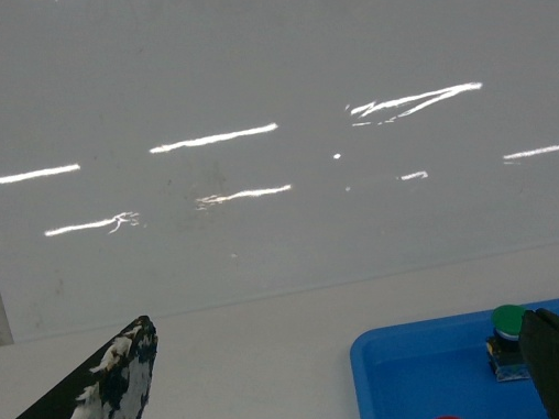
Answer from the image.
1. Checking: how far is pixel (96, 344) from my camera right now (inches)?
24.8
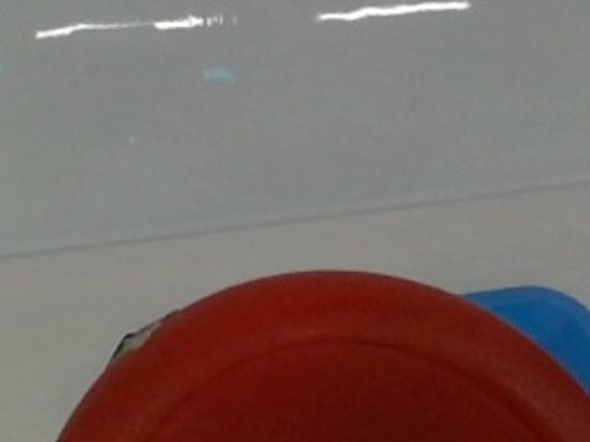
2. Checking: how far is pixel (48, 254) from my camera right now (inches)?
26.8
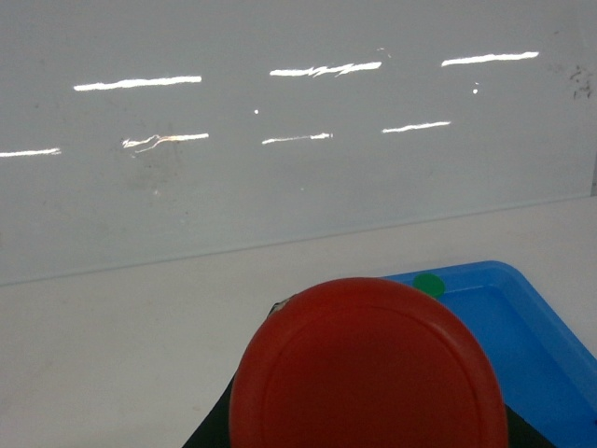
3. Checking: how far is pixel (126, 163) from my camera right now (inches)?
21.8
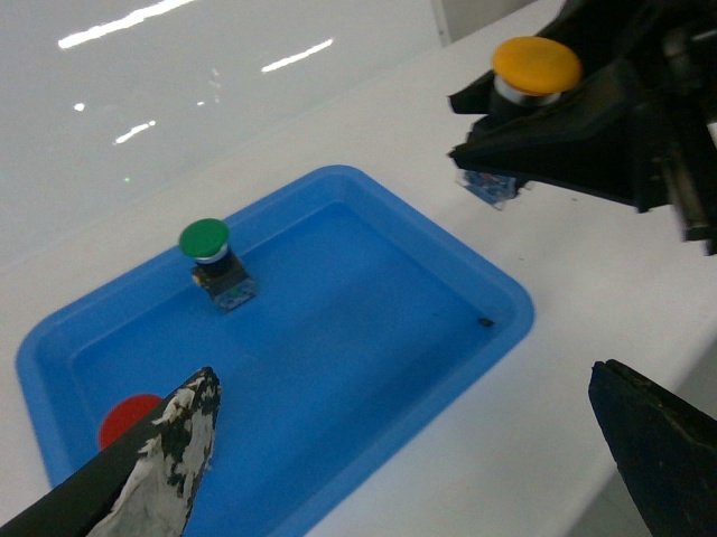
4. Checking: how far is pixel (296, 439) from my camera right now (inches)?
12.1
